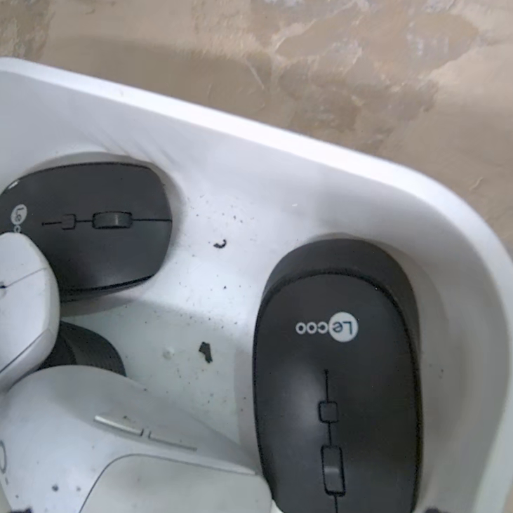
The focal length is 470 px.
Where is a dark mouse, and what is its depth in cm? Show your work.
Position in the image: (336, 327)
Endpoints: (253, 390), (418, 386)
Apparent span = √((418 - 253)² + (390 - 386)²) = 165 px
Real span ≈ 5.7 cm
Depth = focal length · real span / apparent span = 470 · 5.7 / 165 = 16.2 cm
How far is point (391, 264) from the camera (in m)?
0.173
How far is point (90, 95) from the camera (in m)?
0.174
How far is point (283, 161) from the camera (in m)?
0.154
